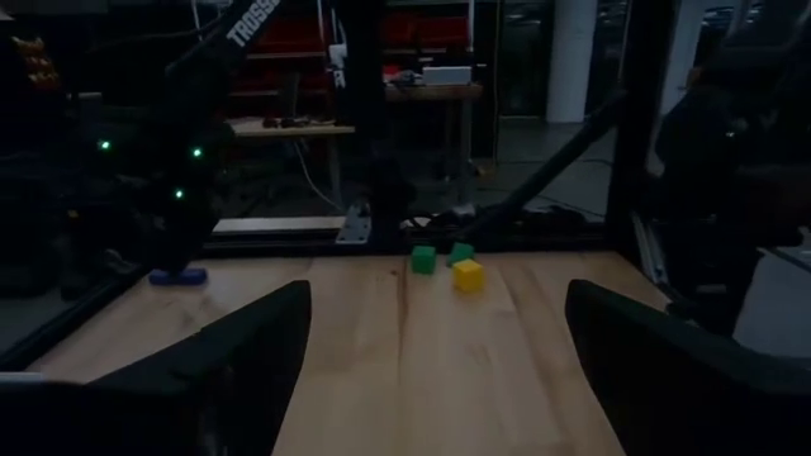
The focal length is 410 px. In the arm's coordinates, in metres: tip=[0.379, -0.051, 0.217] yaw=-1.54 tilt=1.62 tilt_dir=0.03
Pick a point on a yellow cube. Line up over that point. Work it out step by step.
Yellow cube: pixel (469, 271)
Going straight down, the gripper lands: below the picture
Gap right in the picture ≈ 0.065 m
Gap up in the picture ≈ 0.398 m
Picture right, in the arm's axes = (cos(yaw), sin(yaw)) = (cos(-1.54), sin(-1.54)) = (0.031, -1.000)
Picture up, in the arm's axes = (-sin(yaw), cos(yaw)) = (1.000, 0.031)
Move = gap right * picture right + gap up * picture up = 0.065 * (0.031, -1.000) + 0.398 * (1.000, 0.031) = (0.400, -0.053) m
Target = tip + move = (0.379, -0.051) + (0.400, -0.053) = (0.779, -0.104) m
Distance to move = sqrt(0.400^2 + (-0.053)^2) = 0.403 m
Lined up to begin with (within 0.02 m)? 0.403 >= 0.02, so no
